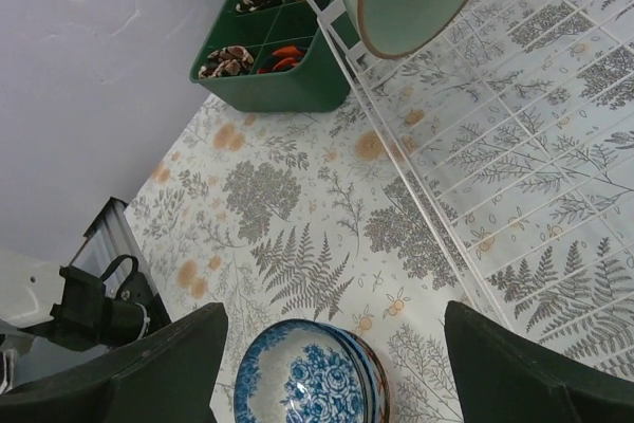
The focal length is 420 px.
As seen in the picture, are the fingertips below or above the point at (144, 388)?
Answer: The fingertips appear above the point at (144, 388) in the picture.
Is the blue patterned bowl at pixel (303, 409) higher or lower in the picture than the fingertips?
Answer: In the picture, the blue patterned bowl at pixel (303, 409) appears lower than the fingertips.
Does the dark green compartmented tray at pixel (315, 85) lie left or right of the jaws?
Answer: Looks like left.
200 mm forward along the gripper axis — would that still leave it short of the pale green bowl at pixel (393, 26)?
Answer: Nope
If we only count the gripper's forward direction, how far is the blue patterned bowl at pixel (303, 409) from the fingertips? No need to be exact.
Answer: 4 cm along the approach axis.
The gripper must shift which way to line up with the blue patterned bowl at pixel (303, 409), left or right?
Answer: Left, no doubt.
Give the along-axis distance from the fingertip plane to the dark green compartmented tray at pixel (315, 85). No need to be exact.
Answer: Something like 37 cm.
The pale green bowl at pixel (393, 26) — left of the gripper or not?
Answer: Nope
